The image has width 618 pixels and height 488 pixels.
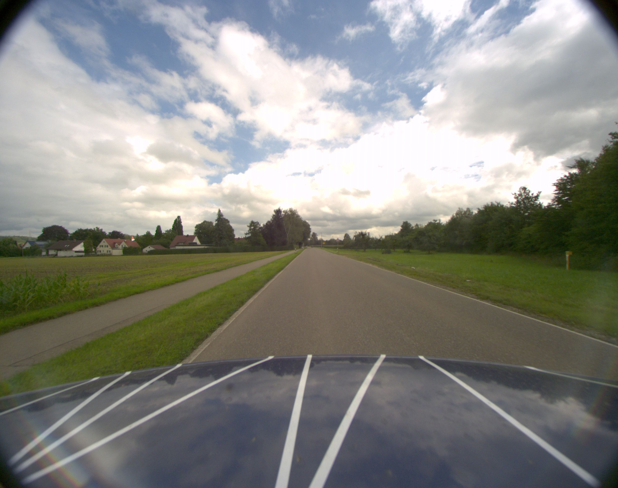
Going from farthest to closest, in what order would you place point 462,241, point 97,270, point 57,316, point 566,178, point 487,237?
1. point 462,241
2. point 487,237
3. point 97,270
4. point 566,178
5. point 57,316

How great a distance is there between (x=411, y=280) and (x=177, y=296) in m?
10.6

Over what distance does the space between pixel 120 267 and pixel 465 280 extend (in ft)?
128

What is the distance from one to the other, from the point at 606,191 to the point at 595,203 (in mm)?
2447

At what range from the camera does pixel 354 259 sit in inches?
1017

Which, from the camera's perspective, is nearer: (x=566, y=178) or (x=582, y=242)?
(x=582, y=242)

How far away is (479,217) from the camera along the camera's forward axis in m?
46.7

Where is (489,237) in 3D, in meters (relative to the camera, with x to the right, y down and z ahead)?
(35.36, -1.67, 42.74)

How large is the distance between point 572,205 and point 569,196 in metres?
4.21

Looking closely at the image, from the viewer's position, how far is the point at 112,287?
1377cm

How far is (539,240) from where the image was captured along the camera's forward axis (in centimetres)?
2636

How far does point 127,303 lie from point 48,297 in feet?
8.16

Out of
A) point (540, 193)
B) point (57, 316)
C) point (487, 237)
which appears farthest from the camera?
point (487, 237)

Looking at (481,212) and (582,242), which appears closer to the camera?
(582,242)

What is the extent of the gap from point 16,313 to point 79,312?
2.03 metres

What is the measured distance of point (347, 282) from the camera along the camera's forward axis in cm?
947

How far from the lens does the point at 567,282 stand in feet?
27.6

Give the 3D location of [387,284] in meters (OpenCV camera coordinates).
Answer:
(3.28, 1.60, 9.17)

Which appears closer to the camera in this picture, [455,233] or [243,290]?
[243,290]

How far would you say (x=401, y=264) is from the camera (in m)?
17.1

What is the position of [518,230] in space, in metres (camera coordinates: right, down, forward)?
(33.41, -2.63, 34.86)

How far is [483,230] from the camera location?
47071 millimetres

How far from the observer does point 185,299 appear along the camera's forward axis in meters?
8.67
